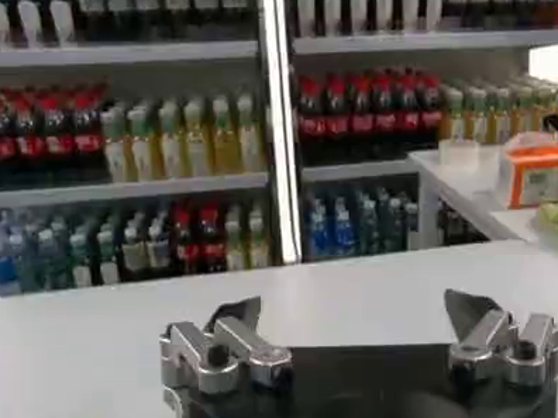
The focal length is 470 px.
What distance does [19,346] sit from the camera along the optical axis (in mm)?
515

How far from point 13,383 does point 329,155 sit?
1.044 m

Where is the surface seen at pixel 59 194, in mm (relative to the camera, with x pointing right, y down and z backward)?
(-577, -38, -1334)

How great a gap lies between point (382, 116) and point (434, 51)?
17.70 inches

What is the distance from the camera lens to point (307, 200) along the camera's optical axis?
150.5 centimetres

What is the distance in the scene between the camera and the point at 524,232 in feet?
2.220

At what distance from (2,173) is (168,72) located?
571mm

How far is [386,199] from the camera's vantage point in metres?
1.445

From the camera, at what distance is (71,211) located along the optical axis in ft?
5.174

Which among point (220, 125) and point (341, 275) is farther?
point (220, 125)

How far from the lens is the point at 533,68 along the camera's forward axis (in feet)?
5.262

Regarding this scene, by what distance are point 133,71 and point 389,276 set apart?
50.94 inches

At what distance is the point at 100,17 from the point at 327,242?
2.830 ft

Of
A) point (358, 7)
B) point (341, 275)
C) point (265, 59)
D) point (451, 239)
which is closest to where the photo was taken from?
point (341, 275)

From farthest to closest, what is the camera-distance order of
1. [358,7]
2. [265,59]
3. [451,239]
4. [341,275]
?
[451,239], [358,7], [265,59], [341,275]

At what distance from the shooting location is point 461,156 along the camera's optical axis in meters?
1.058

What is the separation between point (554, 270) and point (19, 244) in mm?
1340

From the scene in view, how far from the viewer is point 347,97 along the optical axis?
52.74 inches

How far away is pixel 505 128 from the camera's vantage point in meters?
1.342

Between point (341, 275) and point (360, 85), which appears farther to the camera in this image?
point (360, 85)

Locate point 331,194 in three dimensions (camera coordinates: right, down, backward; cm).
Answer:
(18.1, -4.7, -156.1)

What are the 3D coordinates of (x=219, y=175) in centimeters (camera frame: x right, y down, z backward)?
(-16.5, -9.6, -136.8)
